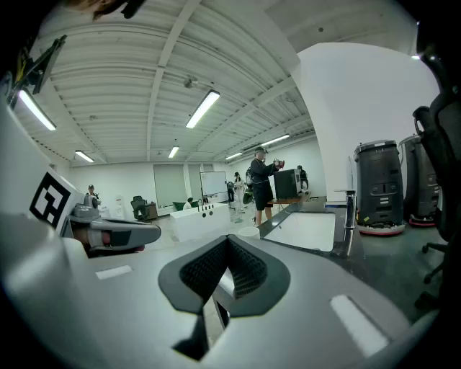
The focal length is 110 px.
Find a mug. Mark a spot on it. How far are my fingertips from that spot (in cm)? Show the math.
Where the fingertips would meet: pixel (223, 233), depth: about 10.7 cm
Mug: pixel (249, 233), depth: about 39.2 cm
Ahead = object depth - fingertip depth = 39.2 - 10.7 = 28.5 cm
Right of the fingertips: about 8.1 cm
Down from the fingertips: about 14.1 cm
Distance = sqrt(ahead^2 + right^2 + down^2) = sqrt(28.5^2 + 8.1^2 + 14.1^2) = 32.8 cm
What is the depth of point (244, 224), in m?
2.937
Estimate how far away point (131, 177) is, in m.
3.945
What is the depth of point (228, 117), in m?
2.859
